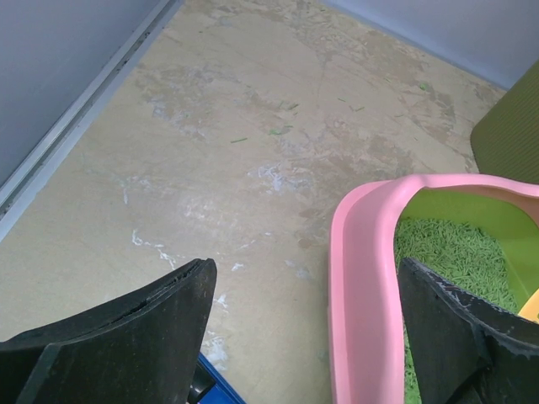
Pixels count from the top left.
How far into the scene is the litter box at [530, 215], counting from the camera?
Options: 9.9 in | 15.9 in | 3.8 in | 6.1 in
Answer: 15.9 in
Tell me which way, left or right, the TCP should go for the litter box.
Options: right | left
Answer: right
